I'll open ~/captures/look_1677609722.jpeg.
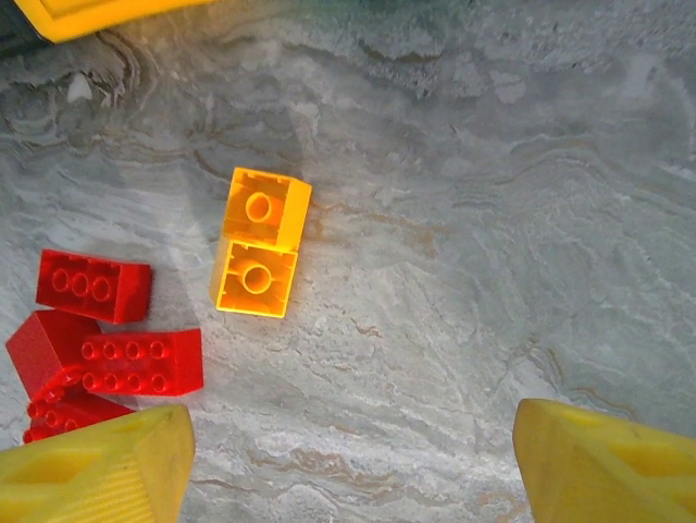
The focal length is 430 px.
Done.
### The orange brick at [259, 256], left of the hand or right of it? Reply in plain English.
My answer: left.

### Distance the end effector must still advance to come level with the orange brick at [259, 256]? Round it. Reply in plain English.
4 inches ahead.

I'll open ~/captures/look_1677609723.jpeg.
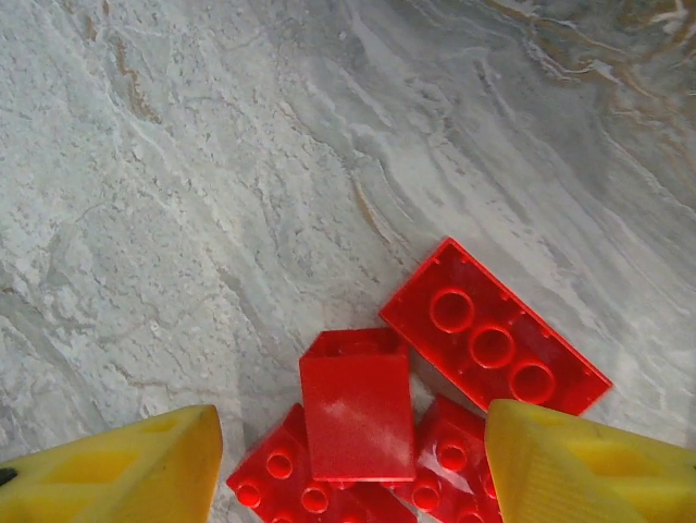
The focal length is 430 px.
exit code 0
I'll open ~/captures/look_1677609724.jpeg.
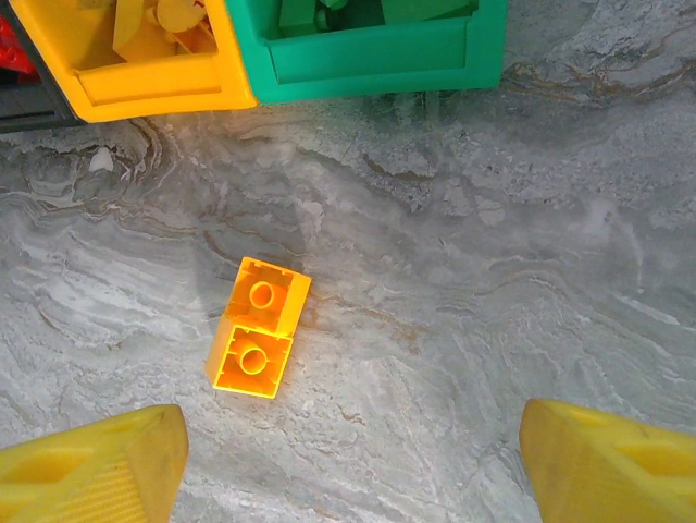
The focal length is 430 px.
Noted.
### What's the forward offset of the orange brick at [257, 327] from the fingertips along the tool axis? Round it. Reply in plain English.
Approximately 4 inches.

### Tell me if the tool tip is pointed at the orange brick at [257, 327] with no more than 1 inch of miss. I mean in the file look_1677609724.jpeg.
No.

